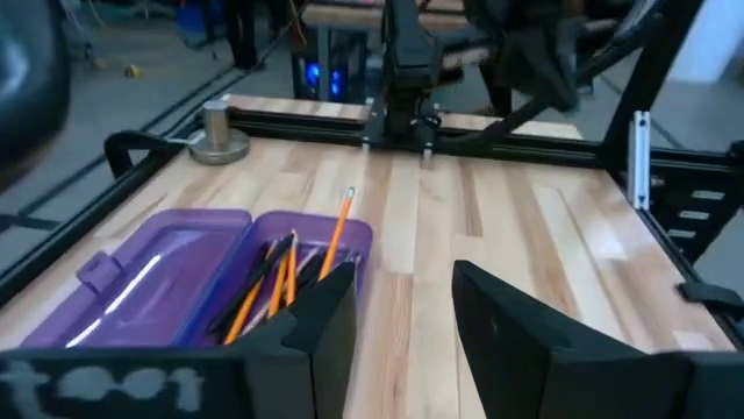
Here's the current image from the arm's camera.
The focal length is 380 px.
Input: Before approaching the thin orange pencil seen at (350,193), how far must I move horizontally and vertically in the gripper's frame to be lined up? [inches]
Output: 1.6 inches to the left, then 3.1 inches down
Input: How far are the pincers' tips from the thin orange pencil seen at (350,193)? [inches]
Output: About 14.1 inches
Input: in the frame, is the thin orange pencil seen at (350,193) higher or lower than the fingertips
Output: Higher
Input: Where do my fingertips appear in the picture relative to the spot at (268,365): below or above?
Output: Above
